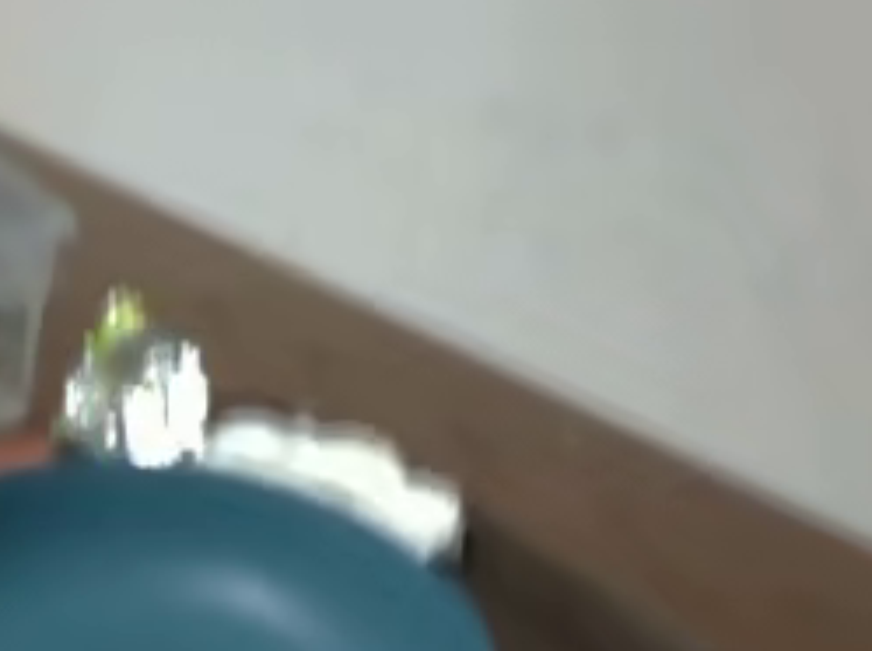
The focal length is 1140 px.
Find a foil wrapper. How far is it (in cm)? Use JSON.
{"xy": [131, 404], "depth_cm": 48.3}
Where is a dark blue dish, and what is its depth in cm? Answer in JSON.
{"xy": [71, 610], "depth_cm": 39.0}
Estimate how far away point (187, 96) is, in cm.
80.3
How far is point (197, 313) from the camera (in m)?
0.677
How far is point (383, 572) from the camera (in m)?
0.395
